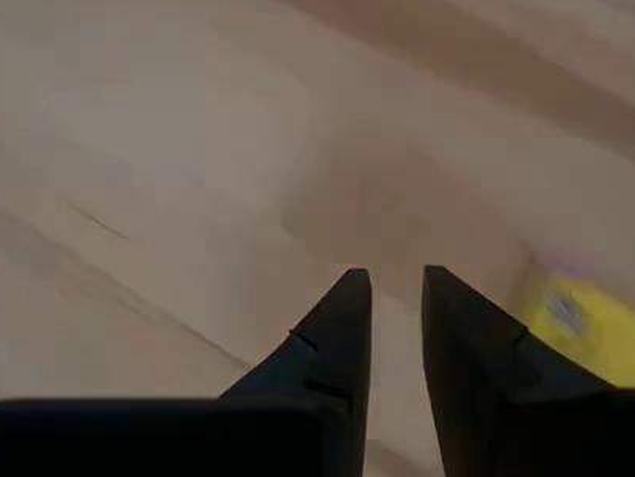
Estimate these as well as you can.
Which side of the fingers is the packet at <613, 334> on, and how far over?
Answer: Right by 7.7 centimetres.
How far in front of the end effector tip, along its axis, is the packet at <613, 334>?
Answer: 3.8 centimetres.
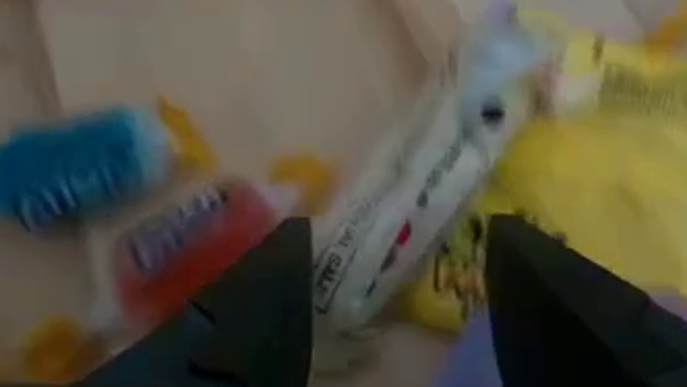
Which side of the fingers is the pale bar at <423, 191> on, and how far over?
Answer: Right by 0.8 centimetres.
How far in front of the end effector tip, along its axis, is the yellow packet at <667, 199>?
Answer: 1.6 centimetres.
